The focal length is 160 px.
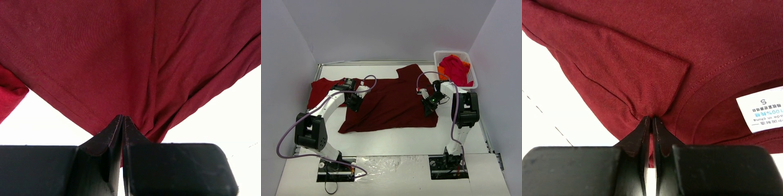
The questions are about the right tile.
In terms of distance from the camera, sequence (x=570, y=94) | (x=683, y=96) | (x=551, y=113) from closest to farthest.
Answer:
(x=683, y=96), (x=570, y=94), (x=551, y=113)

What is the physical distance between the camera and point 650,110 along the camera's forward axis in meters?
0.144

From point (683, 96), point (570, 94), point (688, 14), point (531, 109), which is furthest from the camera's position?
point (531, 109)

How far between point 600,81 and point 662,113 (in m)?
0.070

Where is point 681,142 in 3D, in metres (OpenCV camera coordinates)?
(0.016, 0.024, 0.087)

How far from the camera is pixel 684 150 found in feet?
0.122

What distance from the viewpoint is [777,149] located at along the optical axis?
0.415 feet

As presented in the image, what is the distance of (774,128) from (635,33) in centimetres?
13.0

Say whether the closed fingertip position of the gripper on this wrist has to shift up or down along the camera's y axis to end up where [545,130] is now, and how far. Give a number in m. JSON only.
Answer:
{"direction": "down", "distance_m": 0.051}

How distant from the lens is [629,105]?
0.513ft

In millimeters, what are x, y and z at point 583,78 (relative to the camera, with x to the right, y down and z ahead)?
(-71, -20, 169)

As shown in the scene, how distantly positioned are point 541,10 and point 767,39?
18.6cm

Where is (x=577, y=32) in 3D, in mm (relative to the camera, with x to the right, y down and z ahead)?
(-65, -58, 142)

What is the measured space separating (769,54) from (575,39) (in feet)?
0.504

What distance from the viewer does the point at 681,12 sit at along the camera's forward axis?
10.8 cm

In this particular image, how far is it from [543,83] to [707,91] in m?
0.242

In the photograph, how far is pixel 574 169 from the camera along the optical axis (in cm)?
3.1

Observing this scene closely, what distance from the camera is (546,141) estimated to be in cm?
37.7

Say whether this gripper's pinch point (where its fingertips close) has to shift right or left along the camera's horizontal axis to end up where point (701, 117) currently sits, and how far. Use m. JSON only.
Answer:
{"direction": "right", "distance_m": 0.043}

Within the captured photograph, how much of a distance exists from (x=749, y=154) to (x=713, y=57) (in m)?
0.092

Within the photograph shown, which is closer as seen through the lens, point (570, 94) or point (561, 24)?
point (561, 24)

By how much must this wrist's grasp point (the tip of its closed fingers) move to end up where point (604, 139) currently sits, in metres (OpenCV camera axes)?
(-0.069, 0.042, 0.092)

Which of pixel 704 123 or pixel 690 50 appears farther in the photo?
pixel 704 123

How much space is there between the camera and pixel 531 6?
14.8 centimetres

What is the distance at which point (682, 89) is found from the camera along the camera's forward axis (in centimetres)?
13.2

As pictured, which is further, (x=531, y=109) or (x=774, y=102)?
(x=531, y=109)

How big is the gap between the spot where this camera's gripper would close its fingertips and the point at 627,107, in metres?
0.028
